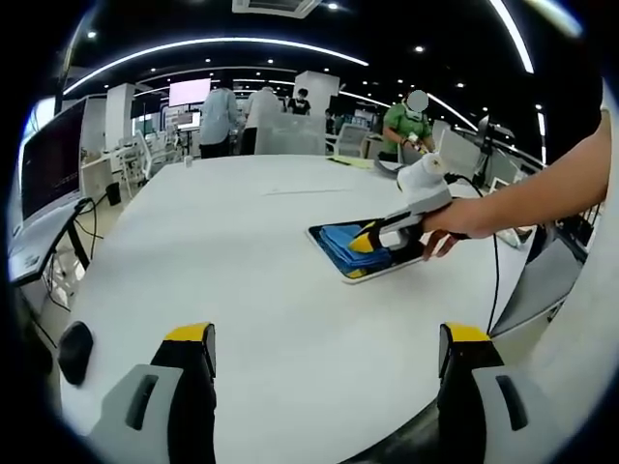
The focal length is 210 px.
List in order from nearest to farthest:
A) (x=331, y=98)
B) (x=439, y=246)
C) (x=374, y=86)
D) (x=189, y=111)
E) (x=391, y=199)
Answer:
(x=439, y=246)
(x=391, y=199)
(x=189, y=111)
(x=331, y=98)
(x=374, y=86)

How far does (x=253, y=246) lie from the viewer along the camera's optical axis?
35.7 cm

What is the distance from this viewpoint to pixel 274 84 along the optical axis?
195.12 inches

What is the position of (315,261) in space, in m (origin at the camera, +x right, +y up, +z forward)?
(-0.009, -0.043, 0.343)

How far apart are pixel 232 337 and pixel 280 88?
686.7 centimetres

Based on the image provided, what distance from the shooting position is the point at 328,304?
26.9 centimetres

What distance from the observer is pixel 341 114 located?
13.023 ft

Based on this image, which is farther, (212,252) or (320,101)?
(320,101)

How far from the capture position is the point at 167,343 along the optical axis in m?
0.068

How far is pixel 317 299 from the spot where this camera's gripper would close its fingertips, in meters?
0.154

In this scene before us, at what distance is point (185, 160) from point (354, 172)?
821 mm

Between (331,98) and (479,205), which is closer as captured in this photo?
(479,205)

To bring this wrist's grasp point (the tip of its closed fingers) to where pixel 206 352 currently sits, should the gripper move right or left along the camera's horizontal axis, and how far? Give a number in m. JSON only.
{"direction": "left", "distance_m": 0.052}

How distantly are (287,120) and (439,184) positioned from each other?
1.177 metres

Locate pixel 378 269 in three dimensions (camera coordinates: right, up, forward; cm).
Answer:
(9.7, -5.6, 33.7)

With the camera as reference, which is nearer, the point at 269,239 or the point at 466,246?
the point at 269,239

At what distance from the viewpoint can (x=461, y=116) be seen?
4.250 meters

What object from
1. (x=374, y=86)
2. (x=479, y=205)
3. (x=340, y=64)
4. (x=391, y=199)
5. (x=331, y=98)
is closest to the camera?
(x=479, y=205)

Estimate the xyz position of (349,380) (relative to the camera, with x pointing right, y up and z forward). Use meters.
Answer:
(0.030, -0.153, 0.178)

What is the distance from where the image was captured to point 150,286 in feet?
0.749

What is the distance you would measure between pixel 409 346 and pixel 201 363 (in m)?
0.240

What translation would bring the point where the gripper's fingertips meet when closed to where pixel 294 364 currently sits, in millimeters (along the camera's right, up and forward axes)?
(-26, -88, 64)

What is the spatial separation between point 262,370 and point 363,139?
319.2 centimetres

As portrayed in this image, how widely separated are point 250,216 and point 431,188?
372 mm

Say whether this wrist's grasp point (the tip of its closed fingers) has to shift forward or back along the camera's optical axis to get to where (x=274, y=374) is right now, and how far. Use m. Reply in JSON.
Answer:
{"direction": "forward", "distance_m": 0.050}

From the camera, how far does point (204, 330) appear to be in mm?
86

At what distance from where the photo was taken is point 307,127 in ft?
3.970
